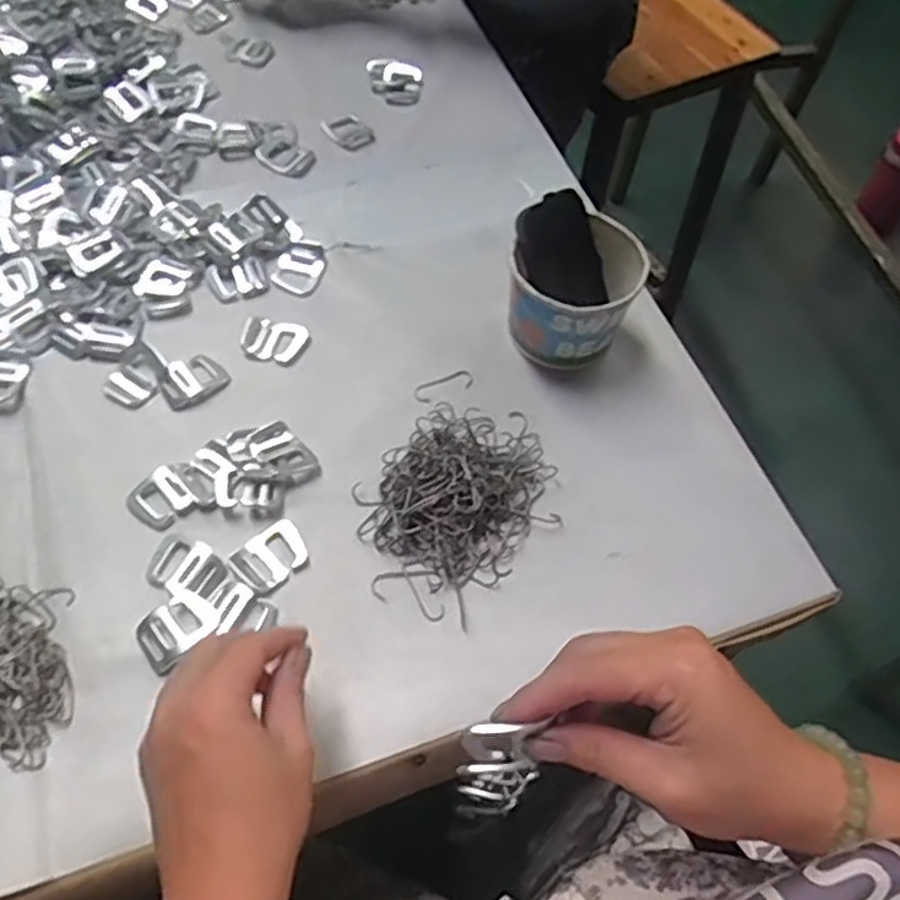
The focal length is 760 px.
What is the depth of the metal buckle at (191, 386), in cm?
54.1
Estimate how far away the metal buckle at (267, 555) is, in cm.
47.0
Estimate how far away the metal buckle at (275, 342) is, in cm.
56.3
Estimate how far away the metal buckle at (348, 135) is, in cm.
68.2
